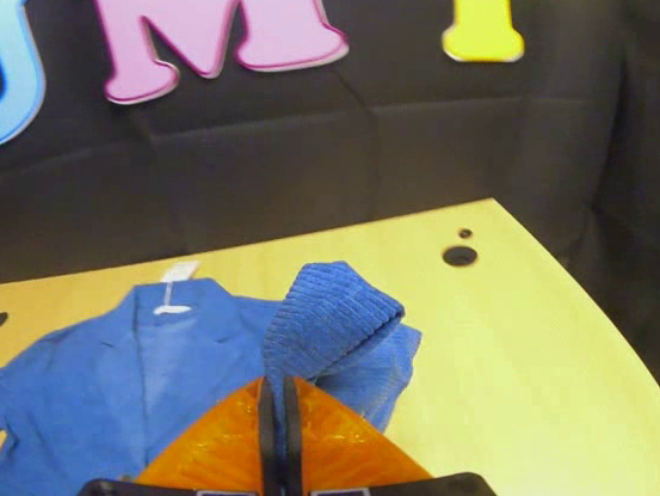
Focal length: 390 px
Of the two, the wooden table at (550, 367) and point (458, 19), which is closest to the camera?
A. point (458, 19)
B. the wooden table at (550, 367)
B.
Of the two, point (289, 348) and the blue corduroy jacket at (97, 391), which is closest to the camera?
A. point (289, 348)
B. the blue corduroy jacket at (97, 391)
A.
Of the two, point (146, 22) and point (417, 151), which is closest to the camera?
A. point (146, 22)
B. point (417, 151)
A.
Of the two, point (178, 85) and point (117, 257), which is closest to the camera?
A. point (117, 257)
B. point (178, 85)
B.
What is the depth value of point (462, 400)?
A. 226 mm
B. 346 mm
B.
